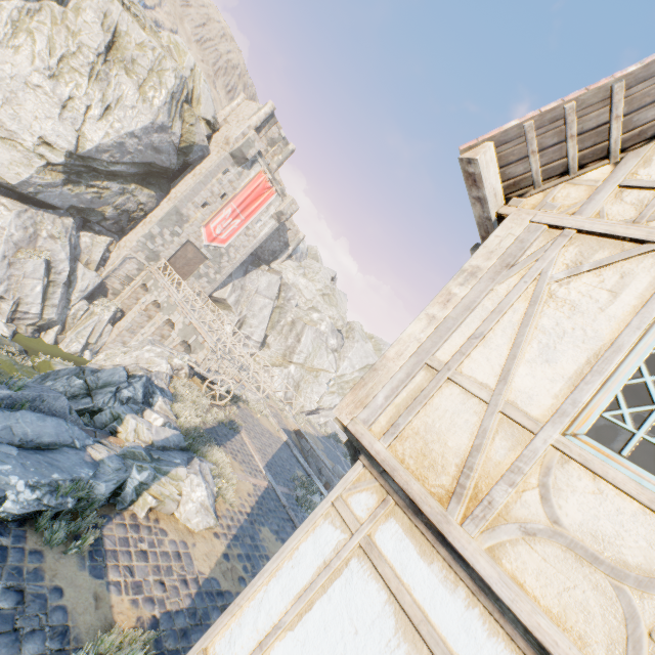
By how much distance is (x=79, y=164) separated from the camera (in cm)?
2220

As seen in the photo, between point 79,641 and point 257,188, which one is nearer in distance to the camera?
point 79,641

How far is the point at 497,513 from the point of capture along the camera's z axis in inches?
88.8

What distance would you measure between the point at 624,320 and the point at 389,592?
274 cm

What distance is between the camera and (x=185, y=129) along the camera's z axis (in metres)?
27.4

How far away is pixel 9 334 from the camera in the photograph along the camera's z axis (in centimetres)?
2117

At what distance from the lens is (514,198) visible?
3.89 metres

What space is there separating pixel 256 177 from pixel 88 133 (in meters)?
13.2

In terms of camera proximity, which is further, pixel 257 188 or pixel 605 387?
pixel 257 188

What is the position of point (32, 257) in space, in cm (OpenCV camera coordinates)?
(-1952, -464, 2166)

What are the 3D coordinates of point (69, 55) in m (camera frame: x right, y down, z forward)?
(-16.13, -16.96, 20.44)

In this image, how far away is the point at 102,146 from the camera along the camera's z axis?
22203 mm

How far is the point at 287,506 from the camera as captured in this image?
1076cm

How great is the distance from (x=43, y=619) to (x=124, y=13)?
32862mm

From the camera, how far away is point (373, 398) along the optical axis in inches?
127

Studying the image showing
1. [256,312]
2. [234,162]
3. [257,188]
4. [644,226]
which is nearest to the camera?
[644,226]

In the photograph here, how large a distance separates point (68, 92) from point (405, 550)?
29757 millimetres

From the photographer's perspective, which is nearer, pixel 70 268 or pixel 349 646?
pixel 349 646

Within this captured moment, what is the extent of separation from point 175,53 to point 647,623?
36.8m

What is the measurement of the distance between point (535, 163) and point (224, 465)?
31.9ft

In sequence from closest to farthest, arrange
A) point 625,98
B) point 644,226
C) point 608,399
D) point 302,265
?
point 608,399, point 644,226, point 625,98, point 302,265

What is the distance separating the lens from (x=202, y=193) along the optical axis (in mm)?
28797

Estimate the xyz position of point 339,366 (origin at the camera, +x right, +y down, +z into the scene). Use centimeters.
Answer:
(146, 488, 4056)
